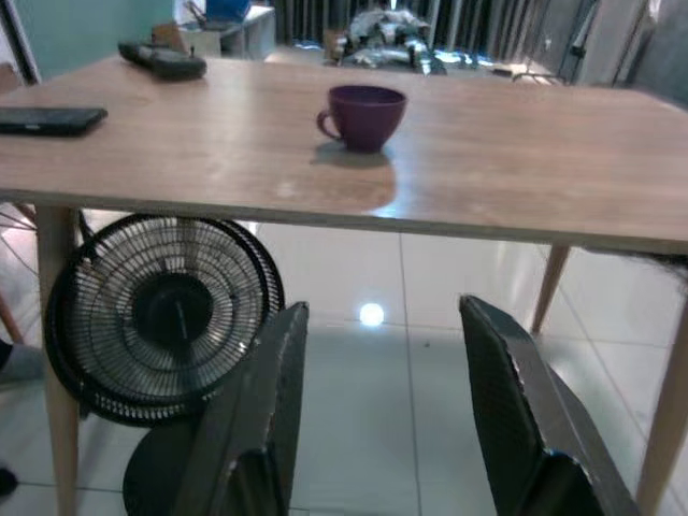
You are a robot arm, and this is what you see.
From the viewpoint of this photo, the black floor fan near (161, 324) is 25.3 in away.
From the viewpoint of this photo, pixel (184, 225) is 25.0 in away.
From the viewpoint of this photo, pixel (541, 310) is 49.1 in away.
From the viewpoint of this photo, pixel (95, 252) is 24.0 in away.
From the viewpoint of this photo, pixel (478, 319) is 3.5 in away.
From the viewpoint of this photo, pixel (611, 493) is 2.4 in away.
